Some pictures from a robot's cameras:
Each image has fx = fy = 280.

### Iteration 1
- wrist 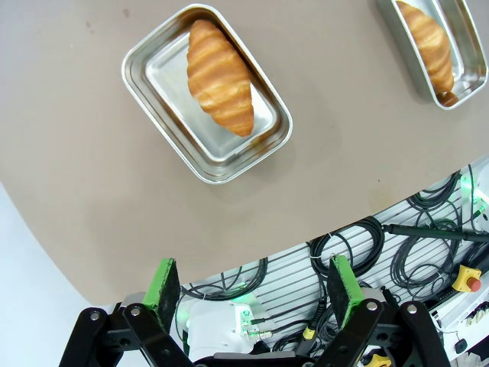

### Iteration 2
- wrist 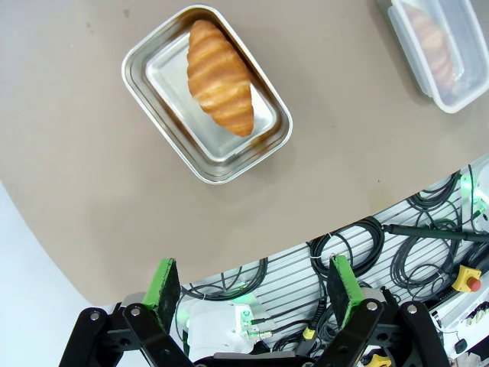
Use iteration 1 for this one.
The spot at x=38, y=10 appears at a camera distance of 26.0 cm.

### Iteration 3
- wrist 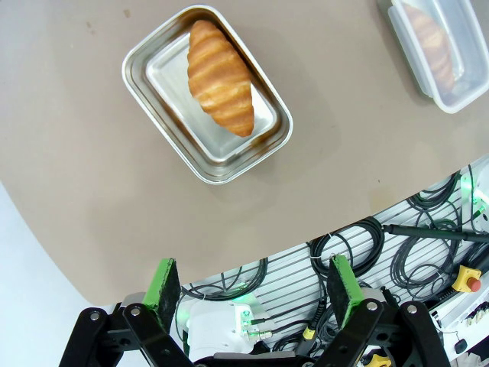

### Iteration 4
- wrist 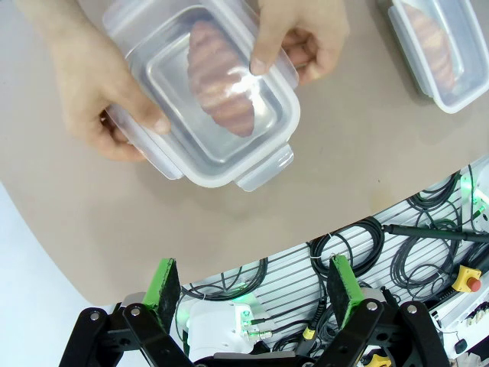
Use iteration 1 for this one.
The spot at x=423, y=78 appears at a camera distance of 27.8 cm.
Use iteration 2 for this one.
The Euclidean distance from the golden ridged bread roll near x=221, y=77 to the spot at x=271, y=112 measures 8.7 cm.
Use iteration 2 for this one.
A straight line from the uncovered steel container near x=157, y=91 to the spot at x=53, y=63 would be 17.2 cm long.
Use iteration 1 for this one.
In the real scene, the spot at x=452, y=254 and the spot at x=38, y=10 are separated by 105.7 cm, point to point.
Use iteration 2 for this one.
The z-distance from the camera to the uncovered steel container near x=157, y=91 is 32.5 cm.
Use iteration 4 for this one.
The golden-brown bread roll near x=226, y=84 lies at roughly 24.5 cm from the camera.
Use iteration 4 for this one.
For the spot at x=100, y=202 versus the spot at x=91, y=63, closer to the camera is the spot at x=91, y=63.
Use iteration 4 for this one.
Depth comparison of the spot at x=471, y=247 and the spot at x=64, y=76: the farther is the spot at x=471, y=247.
